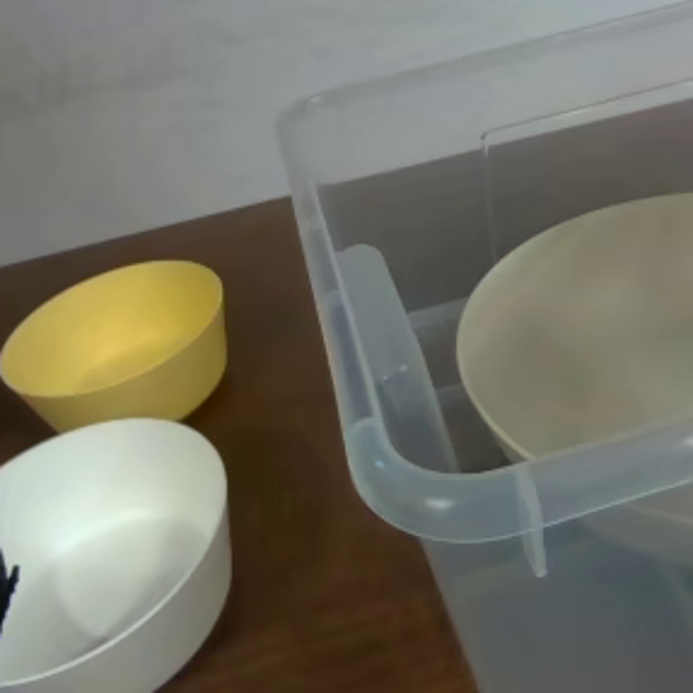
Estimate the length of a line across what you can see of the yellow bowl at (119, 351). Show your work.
Physical size: about 11.4 cm
Opposite edges: (0, 357), (223, 334)
Apparent size = sqrt((223 - 0)^2 + (357 - 334)^2) = 224 px
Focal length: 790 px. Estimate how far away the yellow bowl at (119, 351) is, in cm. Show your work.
Distance = focal length * physical size / apparent size = 790 * 11.4 / 224 = 40.2 cm
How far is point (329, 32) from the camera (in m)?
0.582
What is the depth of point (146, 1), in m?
0.559
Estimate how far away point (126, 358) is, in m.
0.445
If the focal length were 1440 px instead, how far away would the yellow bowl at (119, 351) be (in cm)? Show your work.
Distance = focal length * physical size / apparent size = 1440 * 11.4 / 224 = 73.3 cm
